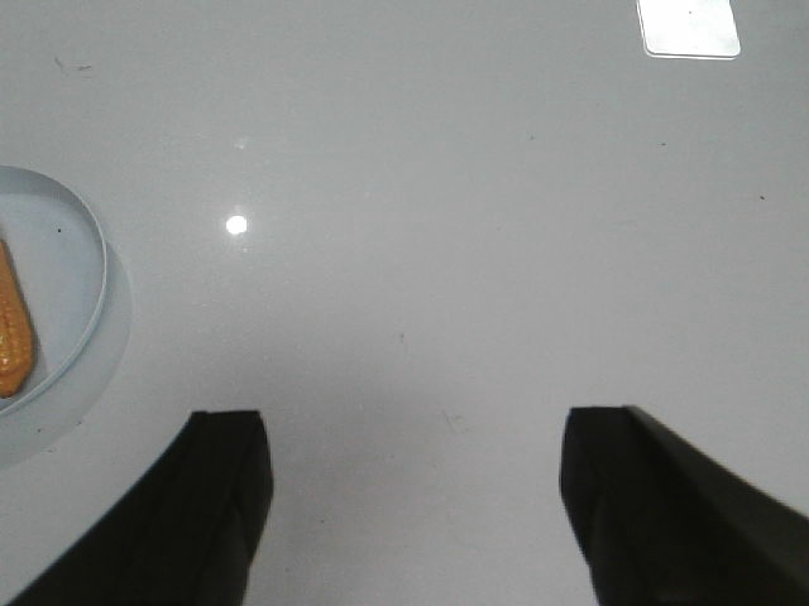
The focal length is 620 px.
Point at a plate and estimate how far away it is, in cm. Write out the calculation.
Position in the image: (62, 270)
Endpoints: (53, 179), (53, 383)
Size in the image = 383 − 179 = 204 px
True size ≈ 14.0 cm
Depth = focal length × true size ÷ size in the image = 620 × 14.0 ÷ 204 = 42.5 cm
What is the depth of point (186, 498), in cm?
8.8
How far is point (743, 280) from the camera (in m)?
0.422
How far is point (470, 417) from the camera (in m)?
0.380
